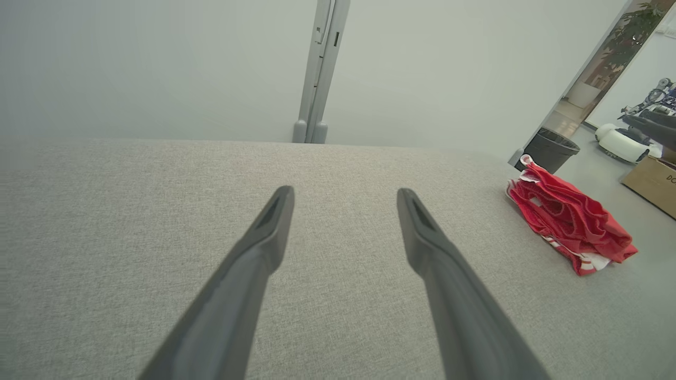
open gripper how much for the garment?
8.5 cm
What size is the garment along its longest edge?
18.7 cm
